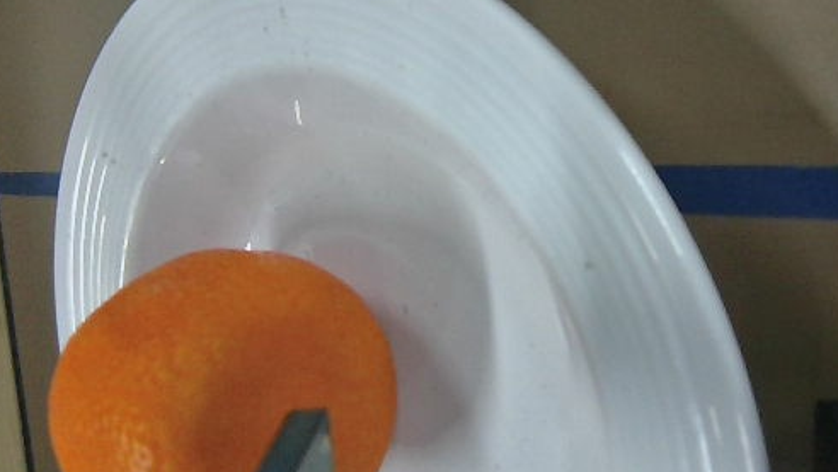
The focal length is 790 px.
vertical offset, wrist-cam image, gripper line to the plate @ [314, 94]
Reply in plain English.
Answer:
Aligning the fingers with the plate @ [314, 94], as seen in the wrist camera, takes a vertical move of 0.064 m up.
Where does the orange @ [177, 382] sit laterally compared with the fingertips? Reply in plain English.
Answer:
The left-right offset of the orange @ [177, 382] with respect to the end effector is 0.078 m to the left.
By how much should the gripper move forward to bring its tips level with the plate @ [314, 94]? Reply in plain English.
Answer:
The along-axis distance from the fingertips to the plate @ [314, 94] works out to 0.030 m.
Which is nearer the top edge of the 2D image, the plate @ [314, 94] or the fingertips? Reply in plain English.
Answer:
The plate @ [314, 94] is closer to the top edge than the fingertips.
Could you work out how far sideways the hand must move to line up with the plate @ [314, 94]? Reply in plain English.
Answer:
The lateral move that lines the hand up with the plate @ [314, 94] is 0.057 m to the left.
